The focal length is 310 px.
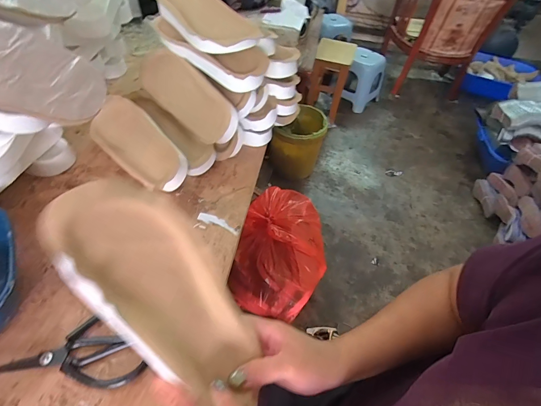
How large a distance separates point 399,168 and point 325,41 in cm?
82.1

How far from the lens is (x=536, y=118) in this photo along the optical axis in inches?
57.52

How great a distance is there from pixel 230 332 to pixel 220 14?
518 mm

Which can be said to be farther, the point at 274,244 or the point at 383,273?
the point at 383,273

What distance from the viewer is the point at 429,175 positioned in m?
1.77

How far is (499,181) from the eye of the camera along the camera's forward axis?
5.033 feet

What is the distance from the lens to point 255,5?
1036mm

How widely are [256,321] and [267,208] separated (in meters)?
0.85

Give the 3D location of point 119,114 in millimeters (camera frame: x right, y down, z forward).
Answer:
(-274, -160, 567)

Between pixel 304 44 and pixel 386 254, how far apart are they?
1133 mm

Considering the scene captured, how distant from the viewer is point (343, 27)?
98.21 inches

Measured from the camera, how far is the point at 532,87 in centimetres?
169.6

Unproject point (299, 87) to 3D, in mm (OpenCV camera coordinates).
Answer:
(186, -747, 2019)

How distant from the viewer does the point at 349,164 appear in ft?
5.74

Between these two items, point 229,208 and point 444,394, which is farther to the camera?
point 229,208

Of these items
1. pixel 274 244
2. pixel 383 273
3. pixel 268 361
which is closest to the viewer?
pixel 268 361

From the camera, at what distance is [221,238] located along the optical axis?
48.1 cm

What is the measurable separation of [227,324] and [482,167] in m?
2.02

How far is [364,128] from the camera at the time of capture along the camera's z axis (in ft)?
6.53

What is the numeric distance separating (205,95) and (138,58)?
0.43 metres

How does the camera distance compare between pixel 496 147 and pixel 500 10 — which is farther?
pixel 500 10

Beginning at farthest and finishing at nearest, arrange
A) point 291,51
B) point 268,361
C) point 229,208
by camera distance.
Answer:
point 291,51 > point 229,208 > point 268,361

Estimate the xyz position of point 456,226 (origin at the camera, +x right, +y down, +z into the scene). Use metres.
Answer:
(0.900, 0.112, 1.493)
